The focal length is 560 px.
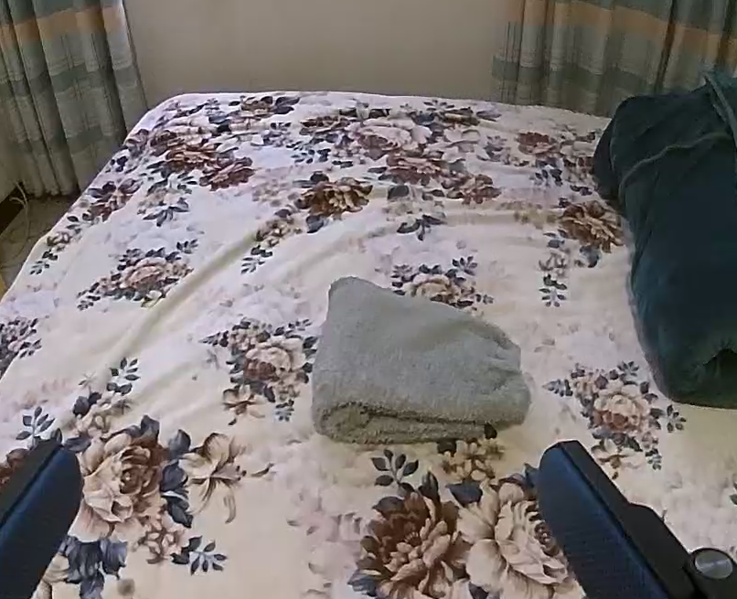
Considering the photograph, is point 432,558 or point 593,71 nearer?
point 432,558

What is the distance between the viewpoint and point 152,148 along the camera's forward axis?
157.2 cm

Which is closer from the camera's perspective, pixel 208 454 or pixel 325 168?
pixel 208 454

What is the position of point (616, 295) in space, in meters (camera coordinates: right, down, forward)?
(0.530, -0.004, 1.109)

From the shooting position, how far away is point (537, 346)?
39.77 inches

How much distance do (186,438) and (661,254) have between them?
0.90m

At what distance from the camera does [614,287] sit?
1128 millimetres

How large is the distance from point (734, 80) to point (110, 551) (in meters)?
1.52

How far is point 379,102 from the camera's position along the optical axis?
1746 millimetres

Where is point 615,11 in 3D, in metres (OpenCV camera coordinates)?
(0.874, -0.961, 1.599)

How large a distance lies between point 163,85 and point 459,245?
1.60m

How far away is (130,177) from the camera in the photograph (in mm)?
1460

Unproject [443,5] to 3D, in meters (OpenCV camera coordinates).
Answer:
(0.293, -1.055, 1.821)

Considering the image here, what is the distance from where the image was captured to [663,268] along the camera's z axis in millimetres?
939

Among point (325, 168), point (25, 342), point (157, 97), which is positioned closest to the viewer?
point (25, 342)

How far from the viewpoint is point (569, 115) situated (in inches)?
67.03

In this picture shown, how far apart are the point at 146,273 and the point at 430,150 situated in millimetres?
837

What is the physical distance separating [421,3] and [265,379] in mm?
1549

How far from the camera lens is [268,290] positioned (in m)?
1.10

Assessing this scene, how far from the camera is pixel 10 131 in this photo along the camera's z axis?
2.14m

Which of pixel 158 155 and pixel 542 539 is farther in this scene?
pixel 158 155

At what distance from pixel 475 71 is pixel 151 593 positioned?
1.97 meters

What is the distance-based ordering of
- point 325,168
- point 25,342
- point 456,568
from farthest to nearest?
1. point 325,168
2. point 25,342
3. point 456,568
